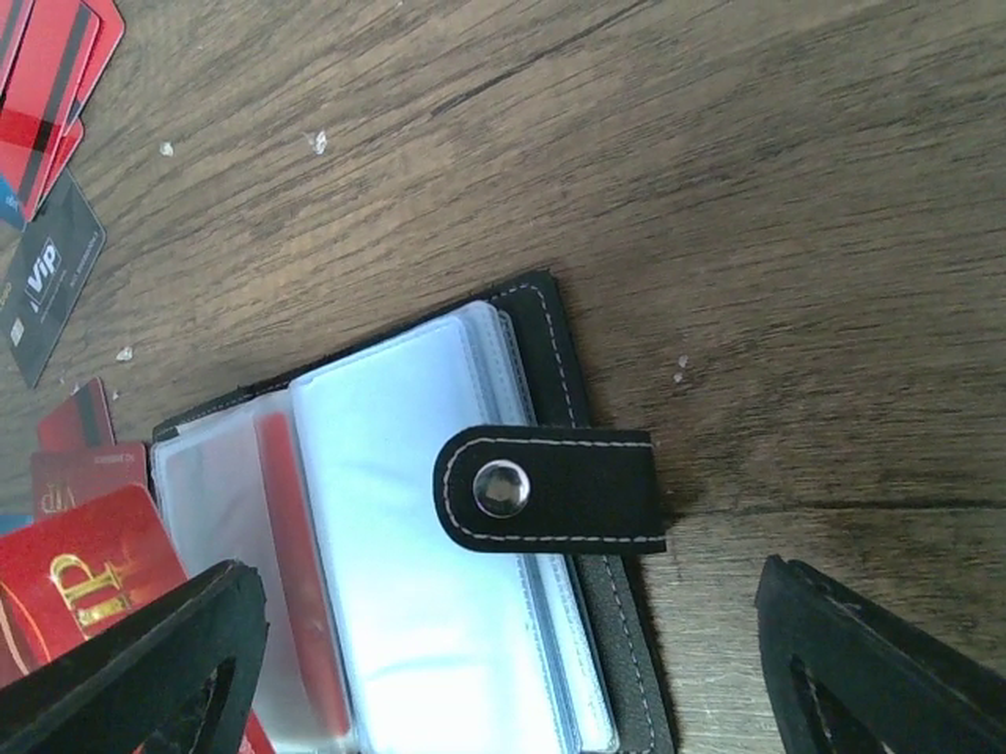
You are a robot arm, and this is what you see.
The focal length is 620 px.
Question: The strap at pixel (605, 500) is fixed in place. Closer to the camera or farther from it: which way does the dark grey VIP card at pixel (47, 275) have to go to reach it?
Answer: closer

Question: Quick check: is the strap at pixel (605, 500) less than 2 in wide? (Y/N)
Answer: Y

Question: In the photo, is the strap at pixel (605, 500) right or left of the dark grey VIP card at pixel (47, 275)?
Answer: right

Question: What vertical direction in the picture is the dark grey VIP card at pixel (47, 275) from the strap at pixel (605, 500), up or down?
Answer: up

